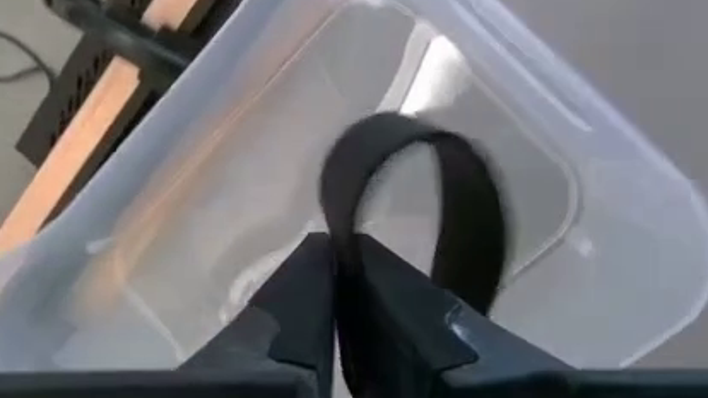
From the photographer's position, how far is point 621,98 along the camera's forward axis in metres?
0.201

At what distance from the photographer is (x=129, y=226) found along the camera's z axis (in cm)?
24.0

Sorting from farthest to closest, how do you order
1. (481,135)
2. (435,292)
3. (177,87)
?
1. (481,135)
2. (177,87)
3. (435,292)

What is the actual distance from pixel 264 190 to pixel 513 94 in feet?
0.340

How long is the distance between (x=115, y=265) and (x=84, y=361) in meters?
0.051

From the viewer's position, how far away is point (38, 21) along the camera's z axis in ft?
3.860

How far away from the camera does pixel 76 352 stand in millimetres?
255

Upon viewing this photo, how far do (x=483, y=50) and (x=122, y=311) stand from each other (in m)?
0.194

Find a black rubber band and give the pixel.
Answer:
[471,236]

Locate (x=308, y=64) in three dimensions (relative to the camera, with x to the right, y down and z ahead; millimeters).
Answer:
(-18, -54, 217)

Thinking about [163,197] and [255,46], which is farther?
[163,197]

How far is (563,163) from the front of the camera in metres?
0.208

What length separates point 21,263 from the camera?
211 mm

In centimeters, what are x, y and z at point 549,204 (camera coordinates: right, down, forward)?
(7.0, 0.1, 21.1)

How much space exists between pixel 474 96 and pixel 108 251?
171 millimetres

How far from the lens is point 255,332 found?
0.067 meters

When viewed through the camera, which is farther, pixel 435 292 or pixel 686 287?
pixel 686 287

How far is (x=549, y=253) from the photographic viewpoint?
214 millimetres
